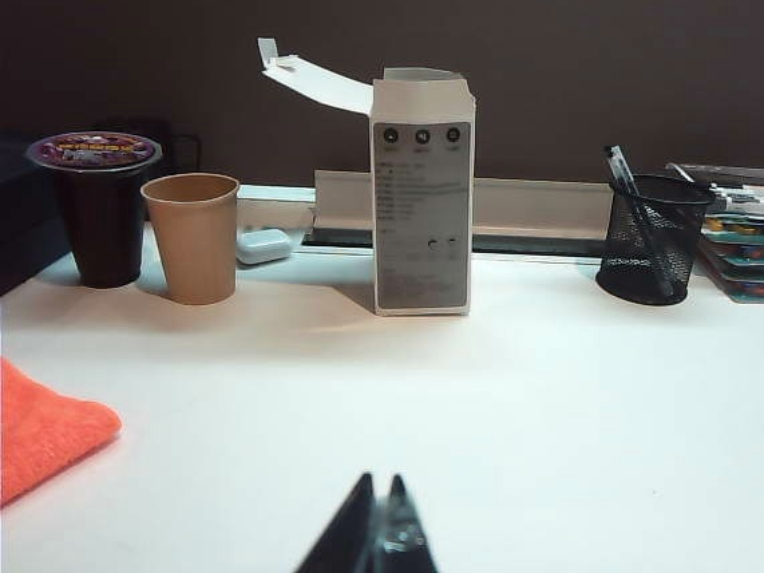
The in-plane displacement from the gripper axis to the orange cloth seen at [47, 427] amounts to 21 cm to the left and 17 cm down.
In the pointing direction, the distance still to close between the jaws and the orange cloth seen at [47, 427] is 18 cm.
